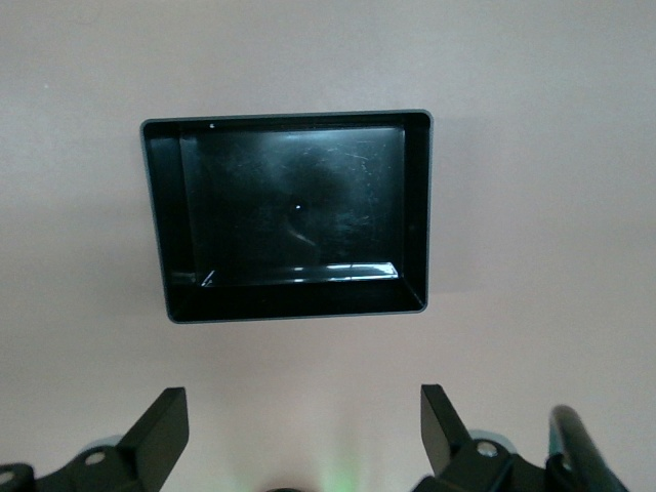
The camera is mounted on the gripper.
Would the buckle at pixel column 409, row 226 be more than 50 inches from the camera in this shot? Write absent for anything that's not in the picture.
absent

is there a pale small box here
No.

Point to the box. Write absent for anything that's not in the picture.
column 298, row 298

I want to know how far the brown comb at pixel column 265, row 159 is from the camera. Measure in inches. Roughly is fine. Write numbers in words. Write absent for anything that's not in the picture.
absent

